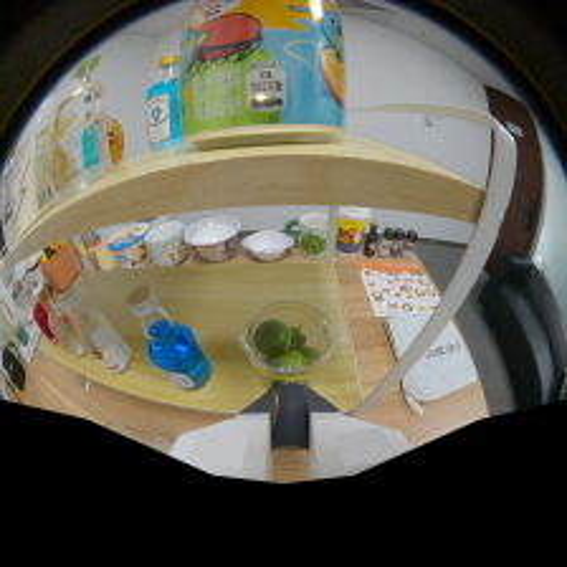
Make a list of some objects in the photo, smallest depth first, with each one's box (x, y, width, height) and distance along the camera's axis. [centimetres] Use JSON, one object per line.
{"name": "blue liquid bottle", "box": [127, 286, 83, 106], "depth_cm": 13.2}
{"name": "orange sticker sheet", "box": [357, 261, 83, 55], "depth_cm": 48.2}
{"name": "green mug", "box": [284, 213, 45, 45], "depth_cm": 52.1}
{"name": "small dark bottle", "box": [402, 230, 16, 28], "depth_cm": 53.6}
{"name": "small dark bottle", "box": [390, 228, 15, 28], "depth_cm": 54.2}
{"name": "small dark bottle", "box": [377, 228, 18, 30], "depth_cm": 54.9}
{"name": "small dark bottle", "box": [364, 223, 16, 35], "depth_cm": 55.5}
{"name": "white patterned bowl", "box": [243, 230, 51, 31], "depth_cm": 58.0}

